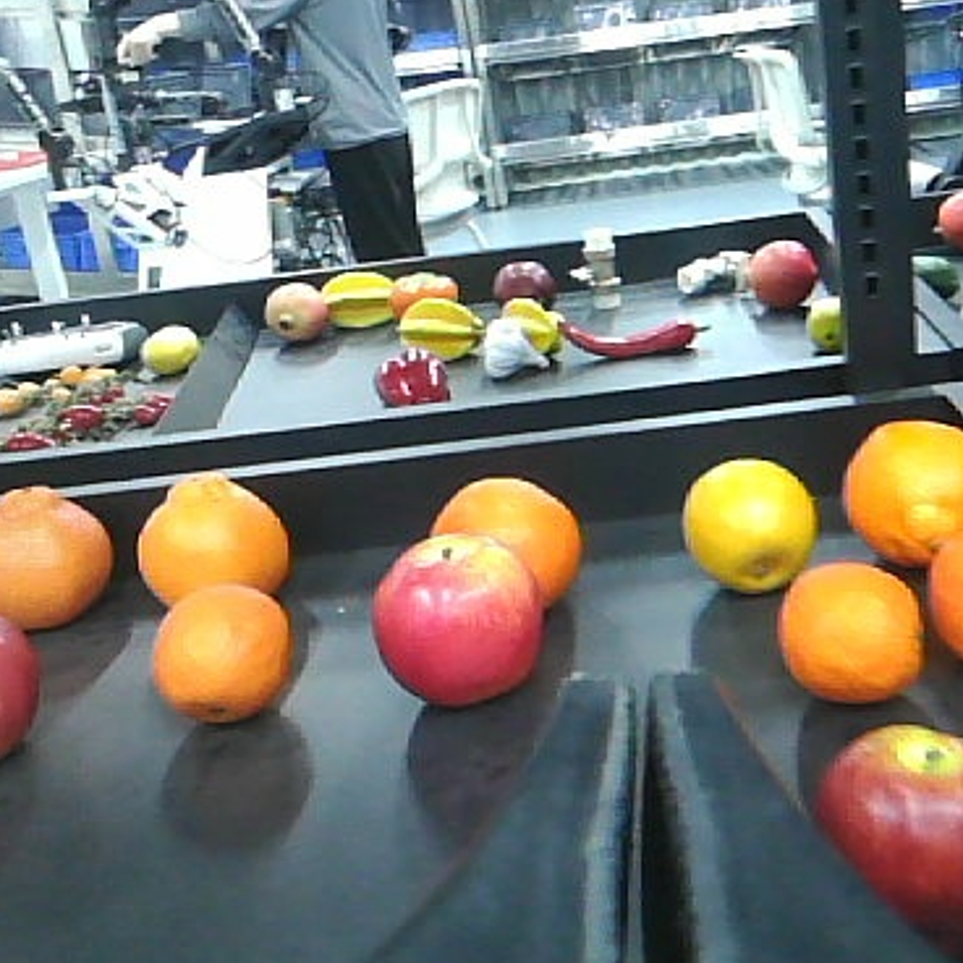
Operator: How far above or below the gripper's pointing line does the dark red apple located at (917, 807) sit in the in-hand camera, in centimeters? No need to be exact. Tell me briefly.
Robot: Shift 22 cm down to line up.
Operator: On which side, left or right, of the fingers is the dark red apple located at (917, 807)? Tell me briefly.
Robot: It's right for the dark red apple located at (917, 807).
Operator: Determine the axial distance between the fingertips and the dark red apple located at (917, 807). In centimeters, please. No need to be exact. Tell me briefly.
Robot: Estimated 29 cm.
